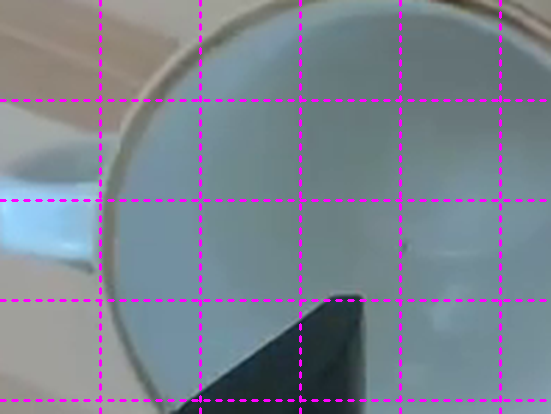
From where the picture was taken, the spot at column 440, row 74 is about 23.4 cm away.
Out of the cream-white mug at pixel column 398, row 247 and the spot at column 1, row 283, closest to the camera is the cream-white mug at pixel column 398, row 247.
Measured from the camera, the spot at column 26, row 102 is 29.0 cm away.
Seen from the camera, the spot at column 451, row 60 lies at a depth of 23.2 cm.
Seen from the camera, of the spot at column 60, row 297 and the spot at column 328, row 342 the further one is the spot at column 60, row 297.
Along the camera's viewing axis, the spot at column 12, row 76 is 28.8 cm out.
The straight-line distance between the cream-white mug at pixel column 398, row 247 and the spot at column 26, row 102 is 12.3 cm.
